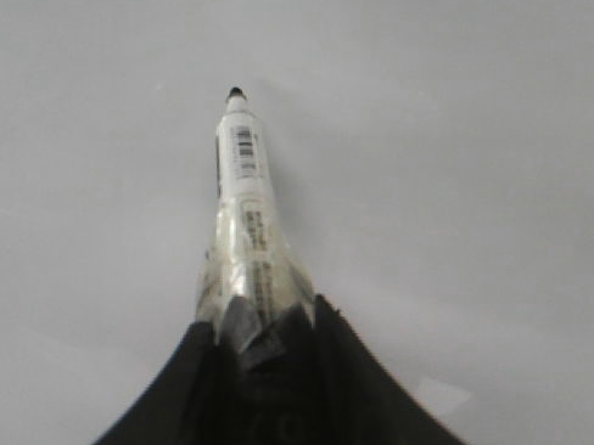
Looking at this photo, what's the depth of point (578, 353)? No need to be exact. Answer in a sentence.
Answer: That's 228mm.
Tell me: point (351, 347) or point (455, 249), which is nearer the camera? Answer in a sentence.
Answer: That's point (351, 347).
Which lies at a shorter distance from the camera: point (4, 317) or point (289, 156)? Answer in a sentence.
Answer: It looks like point (289, 156) is nearer.
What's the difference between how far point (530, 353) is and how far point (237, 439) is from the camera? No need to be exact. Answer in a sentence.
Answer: That's about 155mm.
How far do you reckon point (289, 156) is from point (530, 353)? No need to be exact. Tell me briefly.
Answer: 117mm
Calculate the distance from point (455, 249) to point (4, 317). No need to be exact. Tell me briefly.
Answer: Just about 230mm.
